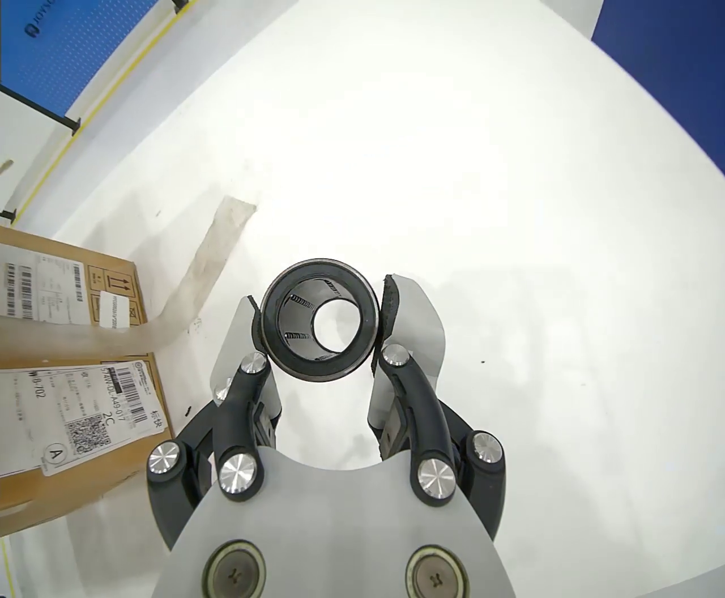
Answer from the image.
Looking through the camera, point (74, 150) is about 209.9 cm away.
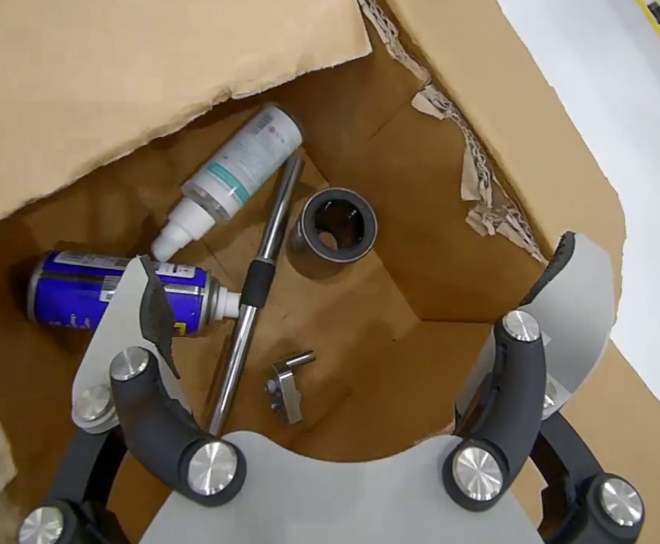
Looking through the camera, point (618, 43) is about 151.3 cm away.
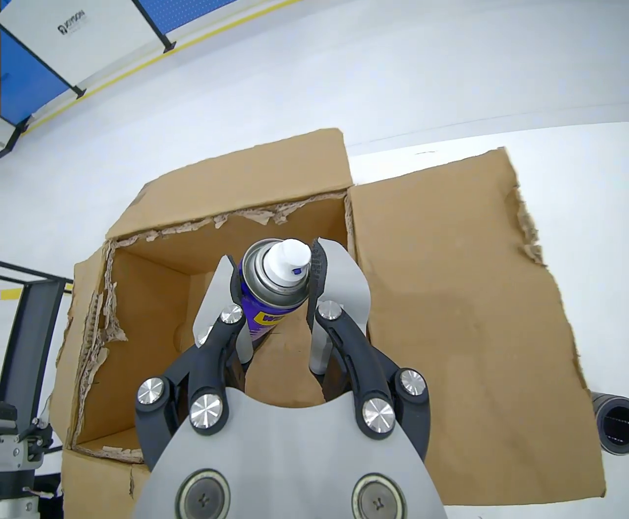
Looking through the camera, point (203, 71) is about 188.0 cm away.
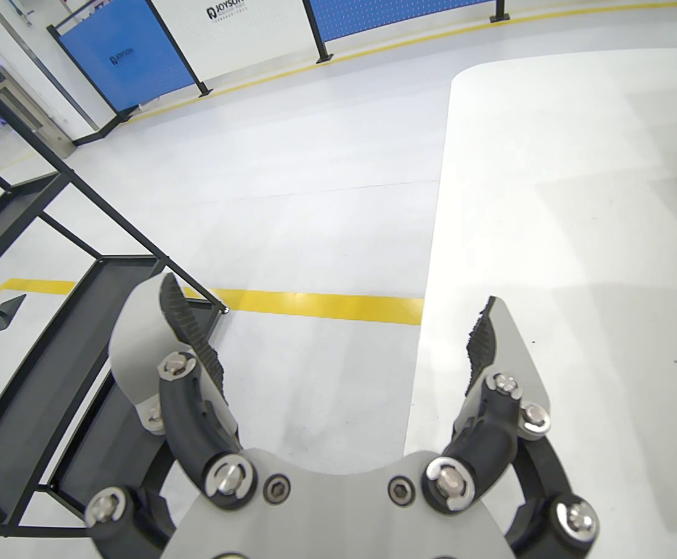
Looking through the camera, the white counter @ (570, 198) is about 28.1 cm away.
